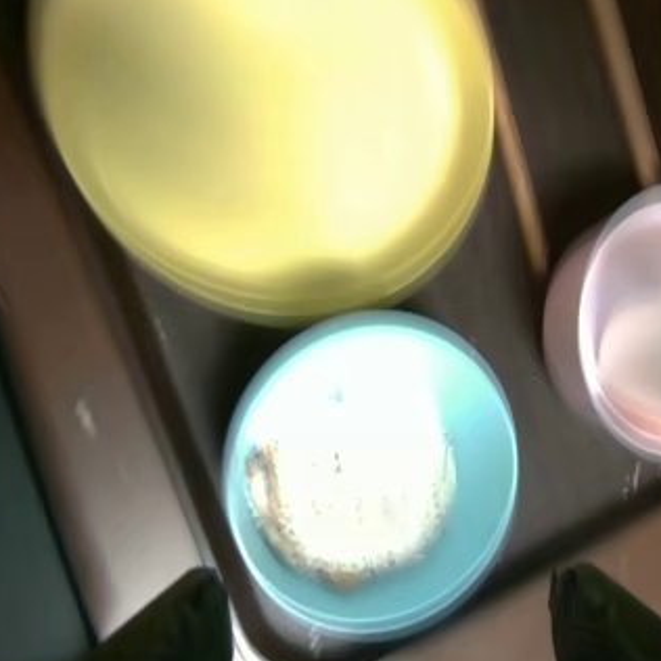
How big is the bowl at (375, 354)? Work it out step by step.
True size ≈ 13.1 cm
Edges: (370, 312), (370, 639)
Apparent size = 639 − 312 = 327 px
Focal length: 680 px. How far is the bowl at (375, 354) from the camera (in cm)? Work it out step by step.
Distance = focal length × true size ÷ apparent size = 680 × 13.1 ÷ 327 = 27.2 cm
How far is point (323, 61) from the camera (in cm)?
29.6
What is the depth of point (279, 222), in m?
0.289
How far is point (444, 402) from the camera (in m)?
0.308
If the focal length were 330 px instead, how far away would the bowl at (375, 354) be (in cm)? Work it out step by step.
Distance = focal length × true size ÷ apparent size = 330 × 13.1 ÷ 327 = 13.2 cm
